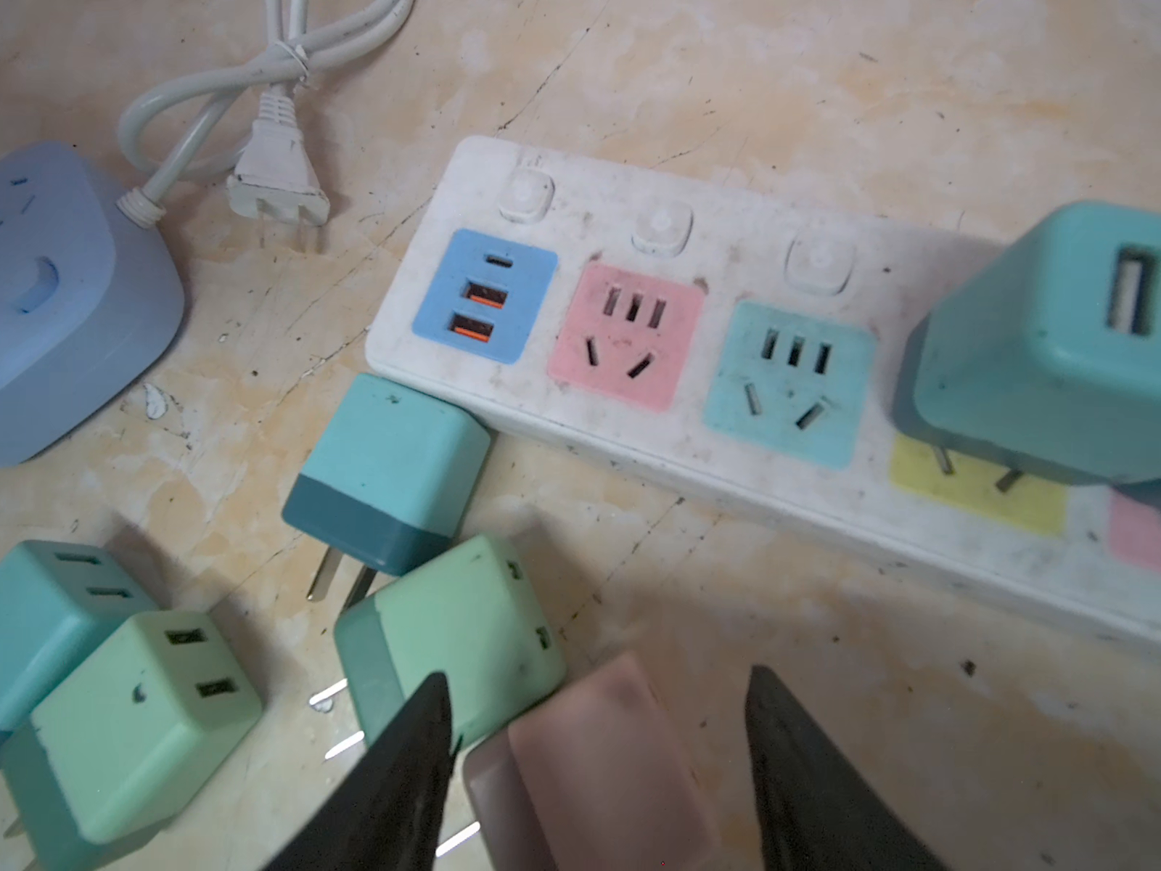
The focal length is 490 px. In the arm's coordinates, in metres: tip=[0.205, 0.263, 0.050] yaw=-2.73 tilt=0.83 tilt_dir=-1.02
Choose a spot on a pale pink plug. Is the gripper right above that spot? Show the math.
Pale pink plug: pixel (593, 775)
Going straight down, the gripper lands at: (601, 695)
Offset right in the image ~ -0.002 m
Offset up in the image ~ -0.014 m
Image right, in the arm's axes = (cos(yaw), sin(yaw)) = (cos(-2.73), sin(-2.73)) = (-0.916, -0.400)
Image up, in the arm's axes = (-sin(yaw), cos(yaw)) = (0.400, -0.916)
Move = offset right * image right + offset up * image up = -0.002 * (-0.916, -0.400) + (-0.014) * (0.400, -0.916) = (-0.004, 0.014) m
New position = tip + move = (0.205, 0.263) + (-0.004, 0.014) = (0.201, 0.277) m
Distance to move = sqrt((-0.004)**2 + 0.014**2) = 0.015 m
Lined up (within 0.02 m)? 0.015 < 0.02, so yes
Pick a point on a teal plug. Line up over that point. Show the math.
Teal plug: pixel (392, 469)
Going straight down, the gripper lands at: (601, 695)
Offset right in the image ~ -0.056 m
Offset up in the image ~ 0.051 m
Image right, in the arm's axes = (cos(yaw), sin(yaw)) = (cos(-2.73), sin(-2.73)) = (-0.916, -0.400)
Image up, in the arm's axes = (-sin(yaw), cos(yaw)) = (0.400, -0.916)
Move = offset right * image right + offset up * image up = -0.056 * (-0.916, -0.400) + 0.051 * (0.400, -0.916) = (0.072, -0.024) m
New position = tip + move = (0.205, 0.263) + (0.072, -0.024) = (0.277, 0.239) m
Distance to move = sqrt(0.072**2 + (-0.024)**2) = 0.076 m
Lined up already (within 0.02 m)? 0.076 >= 0.02, so no
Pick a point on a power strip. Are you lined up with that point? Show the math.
Power strip: pixel (593, 218)
Going straight down, the gripper lands at: (601, 695)
Offset right in the image ~ -0.001 m
Offset up in the image ~ 0.116 m
Image right, in the arm's axes = (cos(yaw), sin(yaw)) = (cos(-2.73), sin(-2.73)) = (-0.916, -0.400)
Image up, in the arm's axes = (-sin(yaw), cos(yaw)) = (0.400, -0.916)
Move = offset right * image right + offset up * image up = -0.001 * (-0.916, -0.400) + 0.116 * (0.400, -0.916) = (0.047, -0.106) m
New position = tip + move = (0.205, 0.263) + (0.047, -0.106) = (0.252, 0.157) m
Distance to move = sqrt(0.047**2 + (-0.106)**2) = 0.116 m
Lined up (within 0.02 m)? 0.116 >= 0.02, so no
